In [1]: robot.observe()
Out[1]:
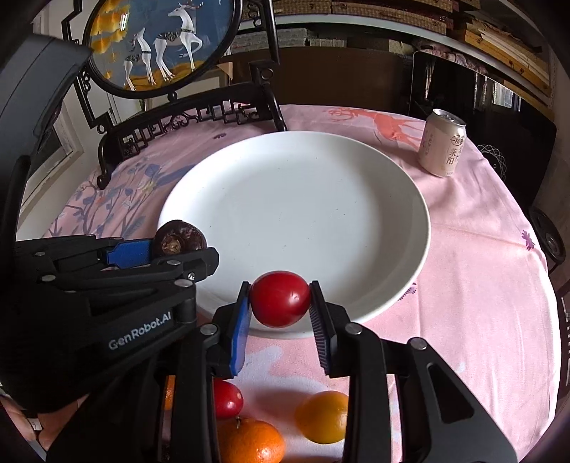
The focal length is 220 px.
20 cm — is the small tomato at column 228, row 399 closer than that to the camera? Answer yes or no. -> yes
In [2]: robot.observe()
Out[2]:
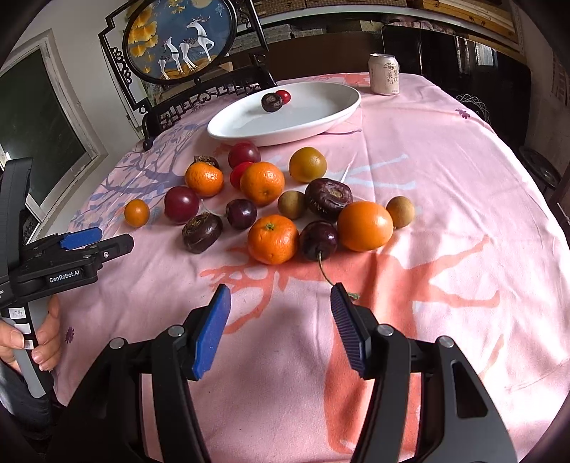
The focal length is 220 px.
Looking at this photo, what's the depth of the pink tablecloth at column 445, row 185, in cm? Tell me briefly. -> About 17.0 cm from the camera.
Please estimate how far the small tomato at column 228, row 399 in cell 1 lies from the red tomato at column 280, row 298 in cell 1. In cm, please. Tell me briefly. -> Straight line: 7.4 cm.
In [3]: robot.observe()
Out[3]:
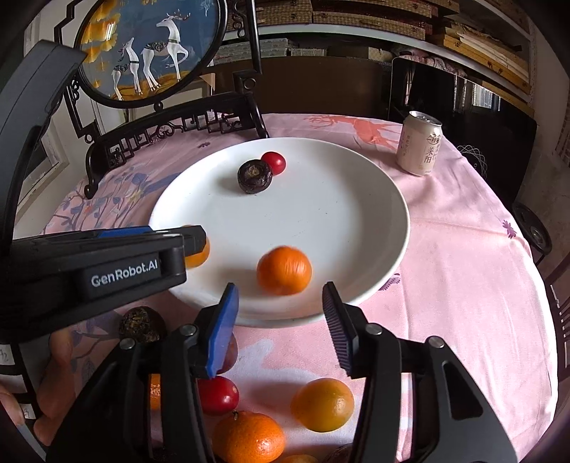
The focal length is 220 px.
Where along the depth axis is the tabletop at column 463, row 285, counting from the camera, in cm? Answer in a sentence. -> I'd say 15.4 cm.
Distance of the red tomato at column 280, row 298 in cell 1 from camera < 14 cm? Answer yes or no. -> yes
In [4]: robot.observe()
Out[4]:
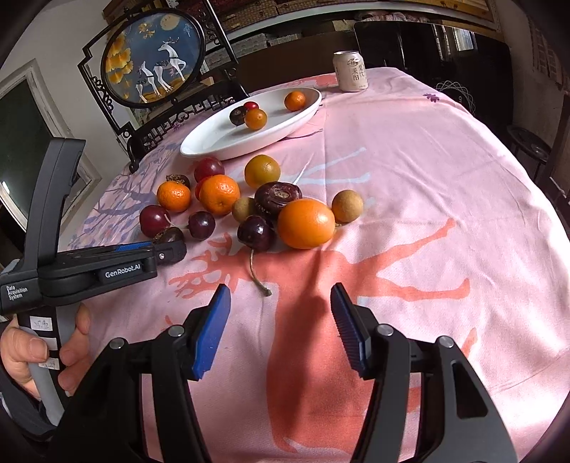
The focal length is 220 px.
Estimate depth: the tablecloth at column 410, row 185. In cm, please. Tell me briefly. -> Estimated at 16.6 cm.
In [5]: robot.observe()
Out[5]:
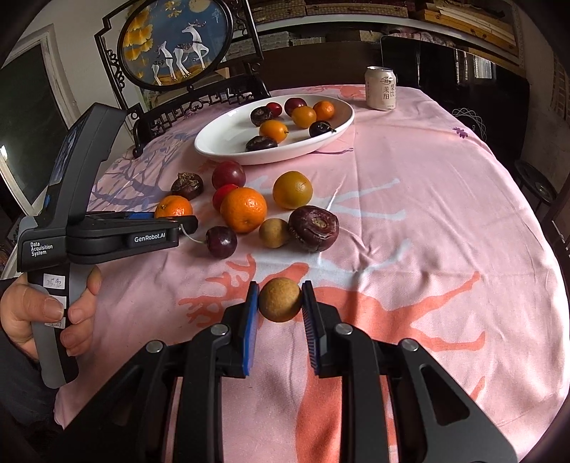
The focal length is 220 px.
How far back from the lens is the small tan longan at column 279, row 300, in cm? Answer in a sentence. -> It's roughly 10.7 cm from the lens.
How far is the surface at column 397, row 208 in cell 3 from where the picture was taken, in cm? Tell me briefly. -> Roughly 19.0 cm.
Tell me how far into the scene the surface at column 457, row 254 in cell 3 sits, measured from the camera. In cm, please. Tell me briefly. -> 17.8 cm from the camera.
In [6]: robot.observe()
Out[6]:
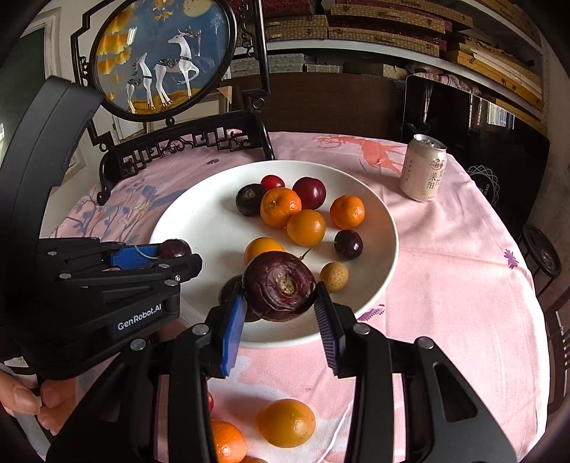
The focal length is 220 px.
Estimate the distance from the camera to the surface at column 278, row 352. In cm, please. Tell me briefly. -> Around 15.1 cm.
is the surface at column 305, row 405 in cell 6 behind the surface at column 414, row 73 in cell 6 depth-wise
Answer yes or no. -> no
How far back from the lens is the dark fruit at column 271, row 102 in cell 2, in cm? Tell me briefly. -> Maybe 34.9 cm.
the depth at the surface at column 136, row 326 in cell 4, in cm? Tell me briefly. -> Depth: 15.8 cm.
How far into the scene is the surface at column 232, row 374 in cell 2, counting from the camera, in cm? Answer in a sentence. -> Its depth is about 11.7 cm.
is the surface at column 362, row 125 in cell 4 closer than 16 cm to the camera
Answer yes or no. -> no
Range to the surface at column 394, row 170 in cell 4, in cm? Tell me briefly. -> 18.4 cm or so.
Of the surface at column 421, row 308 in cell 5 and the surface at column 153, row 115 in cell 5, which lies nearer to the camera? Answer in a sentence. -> That's the surface at column 421, row 308 in cell 5.
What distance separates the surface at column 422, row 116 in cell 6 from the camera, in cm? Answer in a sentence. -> It's roughly 70.3 cm from the lens.
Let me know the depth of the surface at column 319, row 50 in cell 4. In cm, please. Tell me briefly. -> 82.3 cm, roughly.
